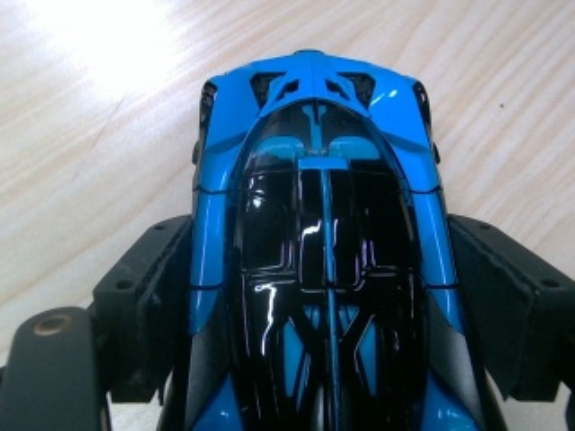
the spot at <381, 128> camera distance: 9.3 centimeters
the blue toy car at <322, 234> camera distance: 7.7 centimeters
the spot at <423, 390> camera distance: 7.0 centimeters
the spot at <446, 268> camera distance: 8.0 centimeters
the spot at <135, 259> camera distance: 7.1 centimeters
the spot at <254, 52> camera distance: 16.4 centimeters
